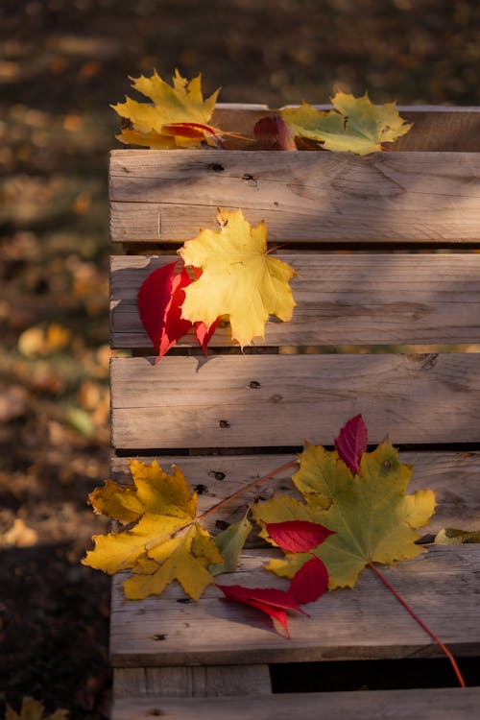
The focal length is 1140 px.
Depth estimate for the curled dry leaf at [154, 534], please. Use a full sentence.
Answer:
From where the picture was taken, the curled dry leaf at [154, 534] is about 110.4 cm away.
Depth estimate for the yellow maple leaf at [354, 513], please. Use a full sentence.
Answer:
From where the picture was taken, the yellow maple leaf at [354, 513] is about 108.9 cm away.
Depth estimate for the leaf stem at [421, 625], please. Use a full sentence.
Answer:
From where the picture was taken, the leaf stem at [421, 625] is about 105.2 cm away.
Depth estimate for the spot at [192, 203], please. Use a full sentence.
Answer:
From where the picture was taken, the spot at [192, 203] is about 123.6 cm away.
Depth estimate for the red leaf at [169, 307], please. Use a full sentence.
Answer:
From where the picture was taken, the red leaf at [169, 307] is about 117.2 cm away.
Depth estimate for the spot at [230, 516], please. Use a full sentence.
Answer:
From where the picture was taken, the spot at [230, 516] is about 118.0 cm away.
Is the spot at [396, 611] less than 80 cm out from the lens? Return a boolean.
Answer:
False
